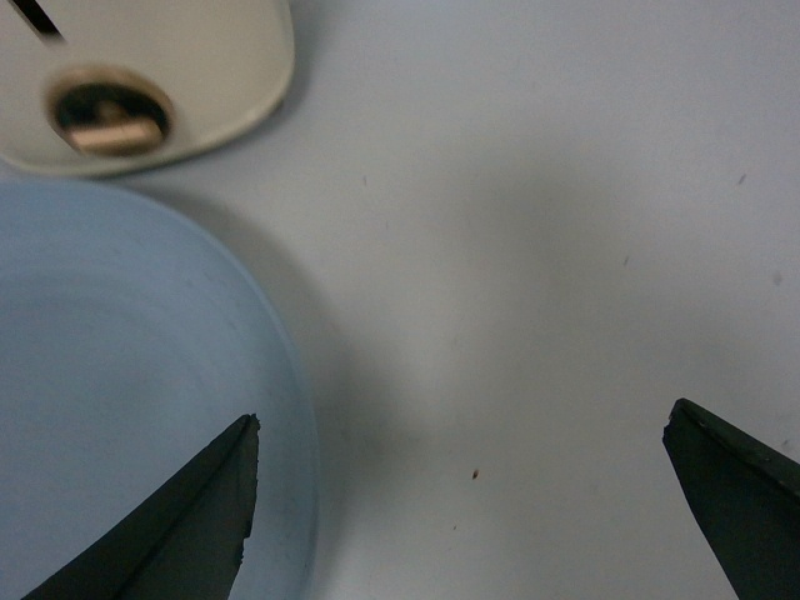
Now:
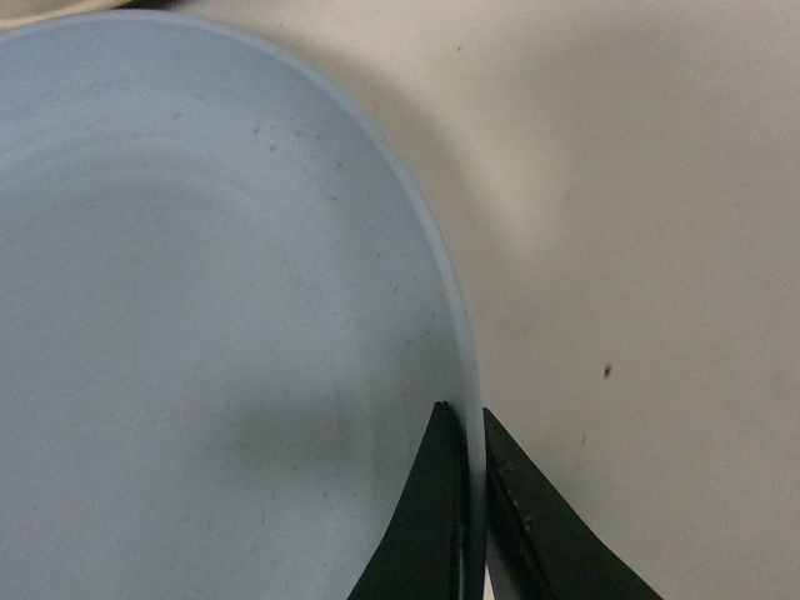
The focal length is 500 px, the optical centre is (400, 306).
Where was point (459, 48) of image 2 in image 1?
[413, 249]
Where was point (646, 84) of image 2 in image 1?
[534, 288]
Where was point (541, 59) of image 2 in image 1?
[467, 263]
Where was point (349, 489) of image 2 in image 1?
[307, 558]
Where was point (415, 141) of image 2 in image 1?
[377, 311]
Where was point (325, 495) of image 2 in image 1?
[289, 562]
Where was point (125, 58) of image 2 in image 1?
[185, 237]
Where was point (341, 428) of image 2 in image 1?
[306, 512]
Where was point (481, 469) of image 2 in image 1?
on the gripper
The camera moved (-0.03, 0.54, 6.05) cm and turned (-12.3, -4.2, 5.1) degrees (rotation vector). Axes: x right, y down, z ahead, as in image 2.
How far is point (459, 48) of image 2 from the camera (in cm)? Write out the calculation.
Same point in image 1: (413, 249)
Lens distortion: small
With the camera's turn undone = (413, 249) rotated by (12.3, 4.2, -5.1) degrees = (441, 133)
Shift in y = 133 - 48 = 85 px
Pixels from centre = 133 - 306 = -173 px
Depth = (focal length × move down - pixels from centre × move ahead) / shift = (500 × 0.54 - (-173) × 6.05) / 85 = (270 - (-1046.65)) / 85 = 1316.65 / 85 = 15.5 cm
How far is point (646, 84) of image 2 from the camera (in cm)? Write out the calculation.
Same point in image 1: (534, 288)
Lens distortion: small
With the camera's turn undone = (534, 288) rotated by (12.3, 4.2, -5.1) degrees = (572, 162)
Shift in y = 162 - 84 = 78 px
Pixels from centre = 162 - 306 = -144 px
Depth = (focal length × move down - pixels from centre × move ahead) / shift = (500 × 0.54 - (-144) × 6.05) / 78 = (270 - (-871.2)) / 78 = 1141.2 / 78 = 14.6 cm
